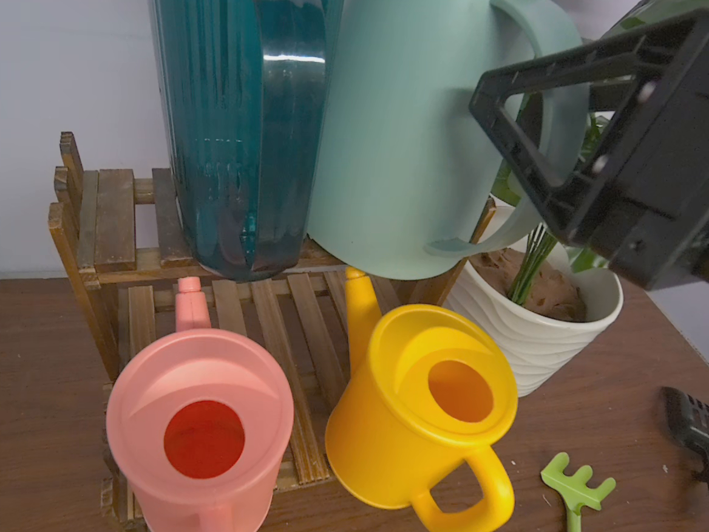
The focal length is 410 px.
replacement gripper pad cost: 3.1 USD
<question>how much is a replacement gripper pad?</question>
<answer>3.1 USD</answer>
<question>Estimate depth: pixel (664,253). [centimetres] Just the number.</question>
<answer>14.8</answer>
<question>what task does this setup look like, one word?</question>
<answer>Gardening</answer>
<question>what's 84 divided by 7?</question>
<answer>12</answer>
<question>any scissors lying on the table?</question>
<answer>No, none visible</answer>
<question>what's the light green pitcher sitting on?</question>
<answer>It is sitting on the top level of the wooden rack.</answer>
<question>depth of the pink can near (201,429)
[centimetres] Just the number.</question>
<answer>20.0</answer>
